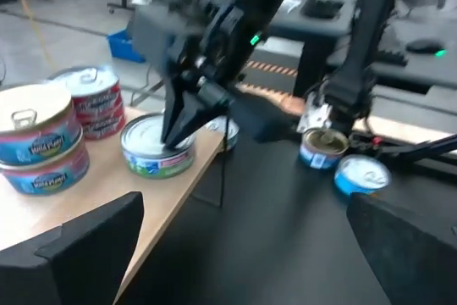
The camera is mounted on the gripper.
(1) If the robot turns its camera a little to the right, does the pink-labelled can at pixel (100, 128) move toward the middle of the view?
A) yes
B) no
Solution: B)
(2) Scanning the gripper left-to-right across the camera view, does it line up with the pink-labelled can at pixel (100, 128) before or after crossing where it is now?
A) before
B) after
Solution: A)
